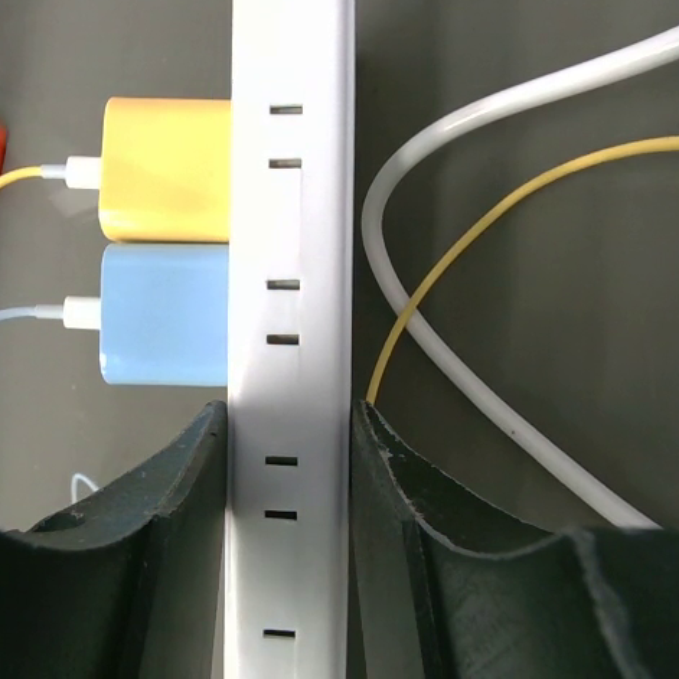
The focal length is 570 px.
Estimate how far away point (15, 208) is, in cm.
46.1
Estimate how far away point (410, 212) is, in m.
0.19
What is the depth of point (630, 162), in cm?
14.3
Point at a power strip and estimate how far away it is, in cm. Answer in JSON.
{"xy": [291, 203], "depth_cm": 12.9}
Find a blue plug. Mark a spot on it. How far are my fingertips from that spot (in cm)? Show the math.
Where the fingertips would meet: pixel (291, 414), depth ≈ 14.9 cm
Blue plug: pixel (163, 316), depth ≈ 16.2 cm
Ahead = object depth - fingertip depth = 16.2 - 14.9 = 1.3 cm
Right of the fingertips ≈ -3.7 cm
Down from the fingertips ≈ -2.6 cm
Total distance = √(ahead² + right² + down²) = √(1.3² + (-3.7)² + (-2.6)²) = 4.7 cm
